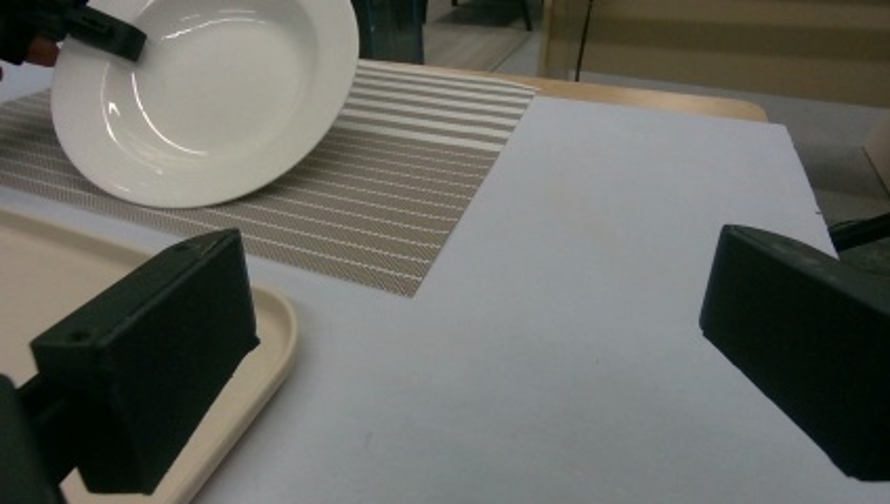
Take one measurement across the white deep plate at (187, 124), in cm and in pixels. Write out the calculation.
Real span ≈ 19.5 cm
Edge pixels: (53, 103), (343, 103)
Span in the image = 343 − 53 = 290 px
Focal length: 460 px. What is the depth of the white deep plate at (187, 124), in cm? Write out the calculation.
Depth = focal length × real span ÷ span in the image = 460 × 19.5 ÷ 290 = 30.9 cm
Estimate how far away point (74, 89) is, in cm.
30.6
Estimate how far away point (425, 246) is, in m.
0.246
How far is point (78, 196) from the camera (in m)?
0.293
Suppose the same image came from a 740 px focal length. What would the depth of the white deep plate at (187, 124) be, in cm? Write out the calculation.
Depth = focal length × real span ÷ span in the image = 740 × 19.5 ÷ 290 = 49.8 cm
